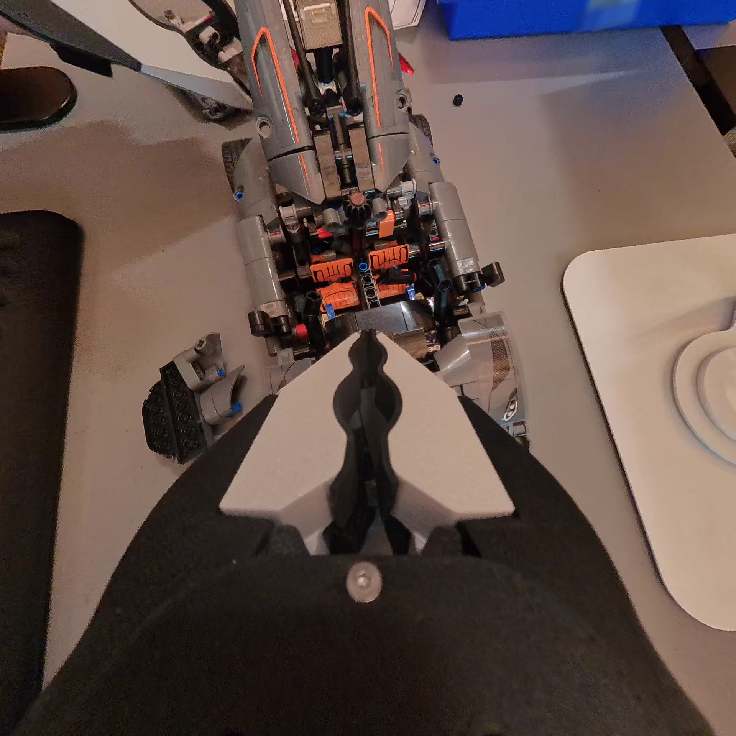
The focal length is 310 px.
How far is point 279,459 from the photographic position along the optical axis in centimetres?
7.5

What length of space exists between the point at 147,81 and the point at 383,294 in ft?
0.96

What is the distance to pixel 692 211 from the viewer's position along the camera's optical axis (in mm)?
231

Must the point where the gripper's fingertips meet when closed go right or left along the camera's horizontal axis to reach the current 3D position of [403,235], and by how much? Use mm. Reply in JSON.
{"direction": "right", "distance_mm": 19}

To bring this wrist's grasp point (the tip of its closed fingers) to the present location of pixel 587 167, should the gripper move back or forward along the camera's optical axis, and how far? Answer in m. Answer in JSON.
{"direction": "forward", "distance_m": 0.089}

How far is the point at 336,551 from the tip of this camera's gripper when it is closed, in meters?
0.11

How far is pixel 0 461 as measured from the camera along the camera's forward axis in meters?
0.16

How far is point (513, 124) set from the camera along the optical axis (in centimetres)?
25.2

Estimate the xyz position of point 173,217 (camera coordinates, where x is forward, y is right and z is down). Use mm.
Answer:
(226, -142, -110)

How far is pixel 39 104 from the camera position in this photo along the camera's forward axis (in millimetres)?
244

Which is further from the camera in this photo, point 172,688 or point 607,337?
point 607,337

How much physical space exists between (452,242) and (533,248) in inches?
4.06

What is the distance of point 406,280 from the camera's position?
169 millimetres

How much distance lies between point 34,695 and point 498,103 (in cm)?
47.8

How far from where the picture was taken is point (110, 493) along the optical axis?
0.18 metres

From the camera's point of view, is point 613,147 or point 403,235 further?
point 613,147

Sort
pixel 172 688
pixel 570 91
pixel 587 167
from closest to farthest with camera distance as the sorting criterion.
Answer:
pixel 172 688 < pixel 587 167 < pixel 570 91

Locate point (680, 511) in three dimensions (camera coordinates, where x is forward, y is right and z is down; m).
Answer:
(0.174, 0.176, 0.081)

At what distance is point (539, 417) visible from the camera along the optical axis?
19.1cm

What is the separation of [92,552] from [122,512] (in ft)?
0.08

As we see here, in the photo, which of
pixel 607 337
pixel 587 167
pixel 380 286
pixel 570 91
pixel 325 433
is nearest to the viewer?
pixel 325 433

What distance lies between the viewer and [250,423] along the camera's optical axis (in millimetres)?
84

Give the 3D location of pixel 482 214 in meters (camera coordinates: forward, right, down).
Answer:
(0.229, 0.085, -0.114)

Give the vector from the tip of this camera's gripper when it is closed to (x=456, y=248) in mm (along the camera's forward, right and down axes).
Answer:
(3, 44, -45)

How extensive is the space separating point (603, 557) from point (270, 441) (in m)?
0.07

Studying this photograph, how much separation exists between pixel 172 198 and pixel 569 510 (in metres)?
0.29

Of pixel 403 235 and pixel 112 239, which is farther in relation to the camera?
pixel 112 239
